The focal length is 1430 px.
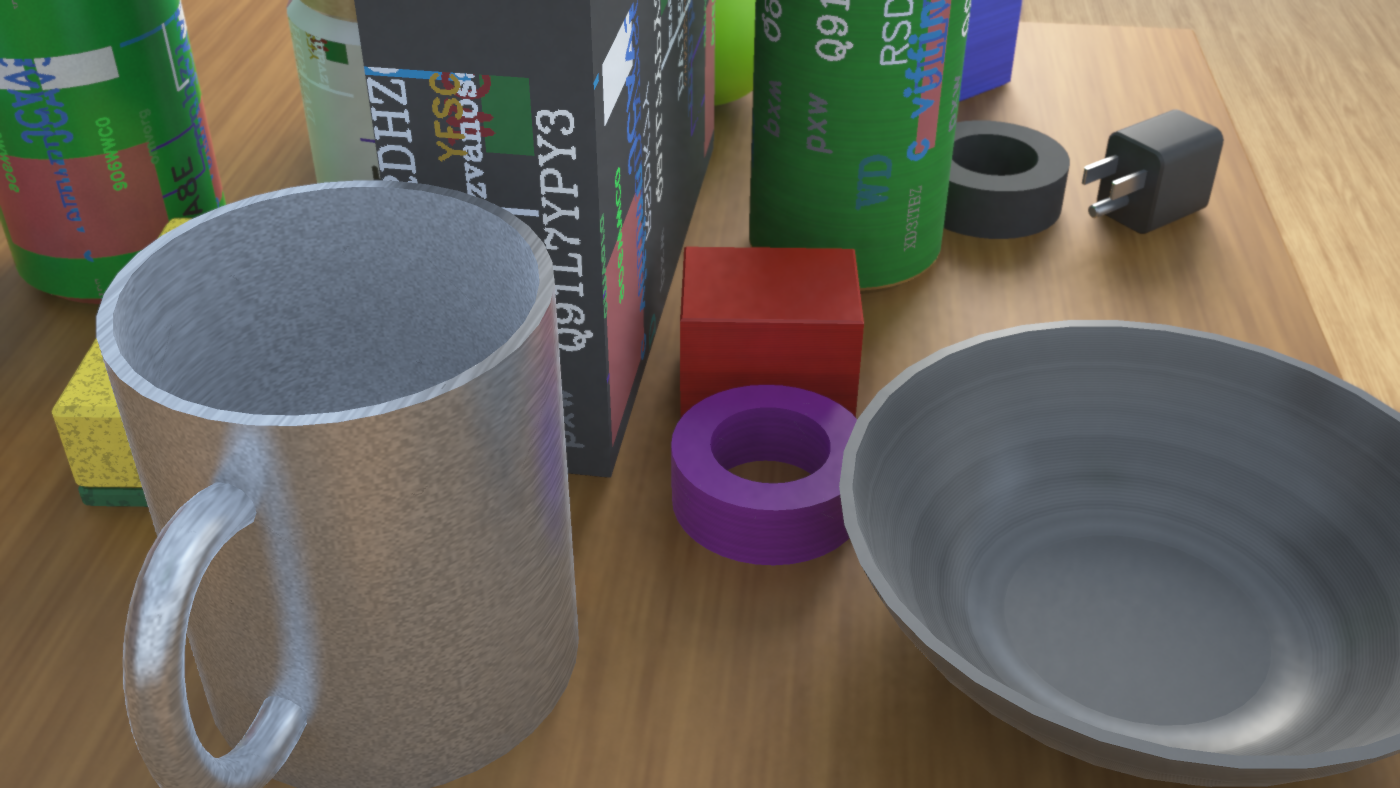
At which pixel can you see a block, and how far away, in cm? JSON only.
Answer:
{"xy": [770, 322], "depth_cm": 39.5}

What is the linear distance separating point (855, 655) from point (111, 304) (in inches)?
7.27

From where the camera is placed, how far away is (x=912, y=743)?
1.061ft

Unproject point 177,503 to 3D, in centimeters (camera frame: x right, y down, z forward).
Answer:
(-9.9, 2.1, 27.0)

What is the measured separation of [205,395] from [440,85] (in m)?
0.089

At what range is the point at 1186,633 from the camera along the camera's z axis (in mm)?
345

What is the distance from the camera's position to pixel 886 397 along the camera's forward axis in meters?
0.356

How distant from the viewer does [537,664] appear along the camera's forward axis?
316mm

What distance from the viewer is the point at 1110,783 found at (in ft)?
1.032

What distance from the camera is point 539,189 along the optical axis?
0.343m

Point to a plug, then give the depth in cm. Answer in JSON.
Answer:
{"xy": [1156, 171], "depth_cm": 48.6}

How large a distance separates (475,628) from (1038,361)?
0.172m

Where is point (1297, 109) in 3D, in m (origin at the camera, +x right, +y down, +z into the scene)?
(1.016, -0.484, 2.426)

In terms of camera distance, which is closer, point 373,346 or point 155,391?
point 155,391

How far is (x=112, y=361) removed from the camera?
0.264 m

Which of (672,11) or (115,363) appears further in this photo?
(672,11)

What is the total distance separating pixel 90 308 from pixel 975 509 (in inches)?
11.44

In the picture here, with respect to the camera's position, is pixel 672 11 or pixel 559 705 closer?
pixel 559 705

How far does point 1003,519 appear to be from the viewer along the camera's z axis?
0.373 meters
